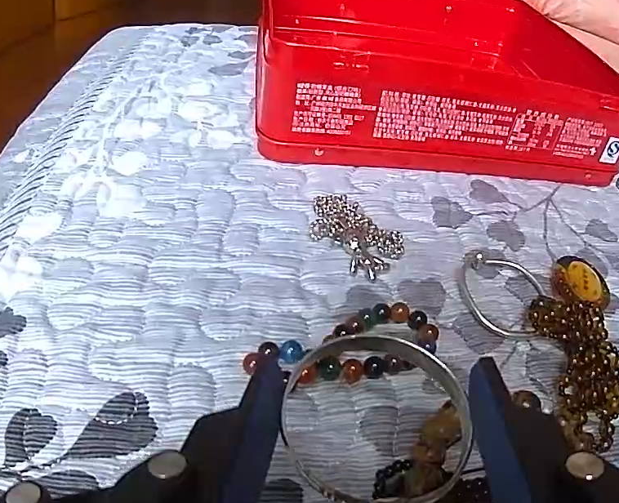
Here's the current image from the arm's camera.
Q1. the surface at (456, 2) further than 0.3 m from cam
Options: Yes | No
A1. Yes

